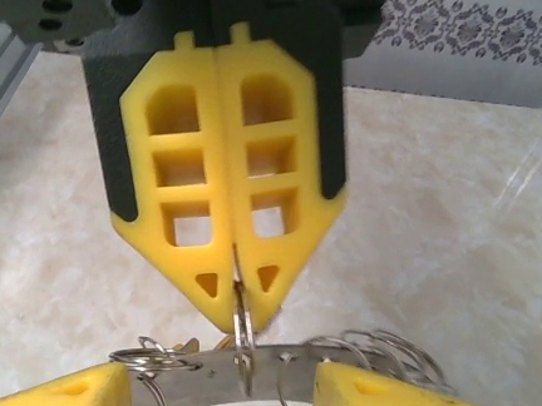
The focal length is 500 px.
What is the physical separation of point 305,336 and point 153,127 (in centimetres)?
28.6

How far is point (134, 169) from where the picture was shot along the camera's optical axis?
99 millimetres

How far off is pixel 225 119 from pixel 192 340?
252 mm

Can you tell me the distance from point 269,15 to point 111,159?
1.67 inches

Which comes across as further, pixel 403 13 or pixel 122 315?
pixel 403 13

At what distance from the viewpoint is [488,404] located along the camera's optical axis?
349 millimetres

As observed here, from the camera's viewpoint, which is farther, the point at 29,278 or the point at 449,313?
the point at 449,313

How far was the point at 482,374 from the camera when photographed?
0.37m

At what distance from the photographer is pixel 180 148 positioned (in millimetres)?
99

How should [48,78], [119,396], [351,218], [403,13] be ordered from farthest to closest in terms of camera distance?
[403,13] > [48,78] > [351,218] > [119,396]

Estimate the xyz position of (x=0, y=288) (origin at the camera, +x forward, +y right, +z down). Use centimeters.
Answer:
(33.4, -19.3, 6.1)

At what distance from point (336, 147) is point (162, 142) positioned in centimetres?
3.6

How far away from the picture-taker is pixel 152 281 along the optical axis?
0.37m

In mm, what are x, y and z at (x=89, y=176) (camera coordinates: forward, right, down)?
(434, -165, -25)

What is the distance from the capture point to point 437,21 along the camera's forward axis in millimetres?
666

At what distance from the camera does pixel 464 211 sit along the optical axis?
0.50m

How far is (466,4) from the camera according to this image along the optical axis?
0.65 meters

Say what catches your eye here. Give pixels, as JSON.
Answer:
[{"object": "large flat grey metal keyring", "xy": [197, 377]}]
